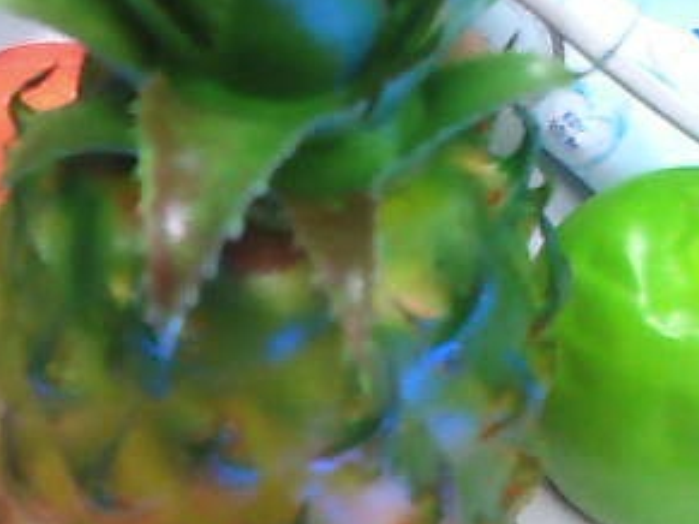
- Pick the farther one: pixel (308, 42) or pixel (587, 371).
- Pixel (587, 371)
- Pick the farther one: the pineapple at (267, 412) or pixel (253, 157).
- The pineapple at (267, 412)
- Pick the farther one: pixel (592, 436) or pixel (114, 258).
- Pixel (592, 436)
- Report the depth value at pixel (433, 282). Give it in inches.
- 5.8 inches
- Determine the distance from the pineapple at (267, 412) to pixel (253, 157). Give it in inches.
- 1.8 inches
